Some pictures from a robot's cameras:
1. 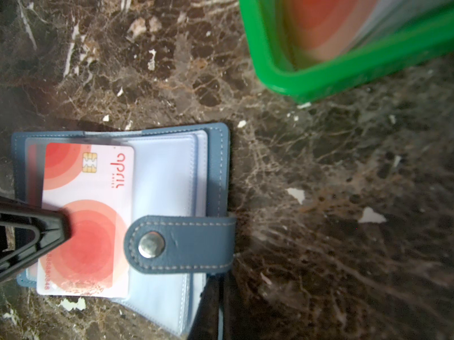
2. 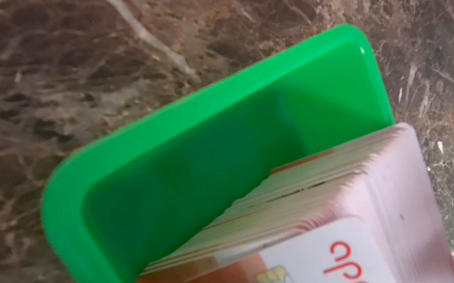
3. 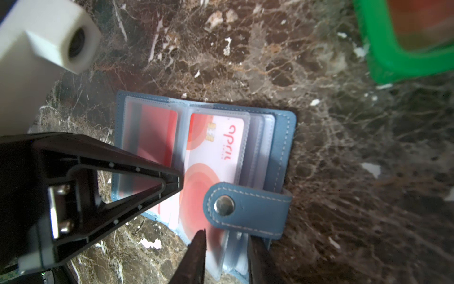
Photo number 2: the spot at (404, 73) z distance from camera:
0.178 m.
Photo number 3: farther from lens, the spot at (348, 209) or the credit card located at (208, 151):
The credit card located at (208, 151).
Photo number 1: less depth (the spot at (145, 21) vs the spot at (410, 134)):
The spot at (410, 134).
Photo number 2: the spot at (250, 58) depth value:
0.133 m.
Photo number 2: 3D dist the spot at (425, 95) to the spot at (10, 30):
0.185 m.
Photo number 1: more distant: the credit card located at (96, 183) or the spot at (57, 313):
The spot at (57, 313).
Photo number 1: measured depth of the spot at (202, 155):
0.098 m.
